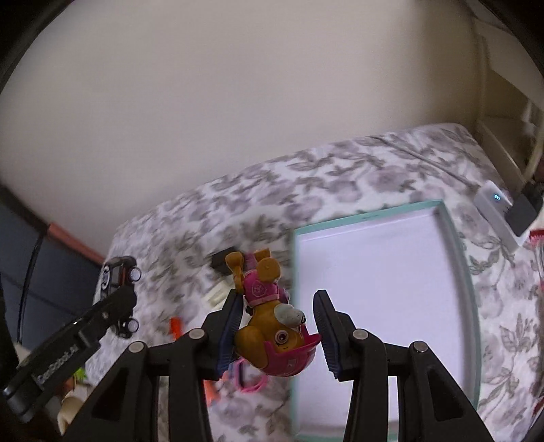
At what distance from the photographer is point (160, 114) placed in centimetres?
37.4

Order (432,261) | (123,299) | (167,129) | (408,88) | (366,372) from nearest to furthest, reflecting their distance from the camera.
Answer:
(366,372)
(123,299)
(432,261)
(408,88)
(167,129)

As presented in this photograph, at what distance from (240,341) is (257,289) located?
0.028 metres

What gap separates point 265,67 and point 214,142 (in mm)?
217

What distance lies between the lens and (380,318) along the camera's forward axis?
22.4 cm

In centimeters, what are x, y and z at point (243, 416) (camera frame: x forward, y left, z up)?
(22.6, 4.8, -26.2)

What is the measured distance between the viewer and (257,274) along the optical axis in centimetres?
10.8

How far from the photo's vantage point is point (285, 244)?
1.109 ft

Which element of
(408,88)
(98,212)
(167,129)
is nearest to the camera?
(408,88)

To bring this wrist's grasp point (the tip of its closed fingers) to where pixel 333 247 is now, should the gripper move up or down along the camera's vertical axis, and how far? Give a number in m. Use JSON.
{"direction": "up", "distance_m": 0.026}

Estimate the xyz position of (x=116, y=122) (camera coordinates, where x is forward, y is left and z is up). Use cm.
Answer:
(37.2, 43.1, 31.6)

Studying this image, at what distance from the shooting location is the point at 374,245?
27.0 cm

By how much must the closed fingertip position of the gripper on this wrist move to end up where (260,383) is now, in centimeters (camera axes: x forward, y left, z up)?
(10.6, 2.3, -15.9)

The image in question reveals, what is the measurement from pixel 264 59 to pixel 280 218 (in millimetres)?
308

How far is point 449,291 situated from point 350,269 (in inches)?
5.75

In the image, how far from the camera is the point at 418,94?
0.280 meters

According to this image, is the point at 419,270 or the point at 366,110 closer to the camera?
the point at 419,270

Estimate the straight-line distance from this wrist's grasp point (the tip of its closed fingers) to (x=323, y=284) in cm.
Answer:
16.5

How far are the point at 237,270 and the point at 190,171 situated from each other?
0.506 meters

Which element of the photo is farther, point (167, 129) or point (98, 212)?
point (98, 212)

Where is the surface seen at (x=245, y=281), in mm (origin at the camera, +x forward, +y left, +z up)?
(110, 16, -22)

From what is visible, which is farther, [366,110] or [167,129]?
[167,129]

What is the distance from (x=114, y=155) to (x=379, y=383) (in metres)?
0.749

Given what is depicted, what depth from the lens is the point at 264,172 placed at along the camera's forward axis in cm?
45.0

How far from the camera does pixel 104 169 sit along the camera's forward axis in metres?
0.517

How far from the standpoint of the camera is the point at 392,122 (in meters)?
0.352

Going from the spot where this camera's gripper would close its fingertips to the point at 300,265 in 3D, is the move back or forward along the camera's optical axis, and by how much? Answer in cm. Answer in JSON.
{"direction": "forward", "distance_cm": 17.4}
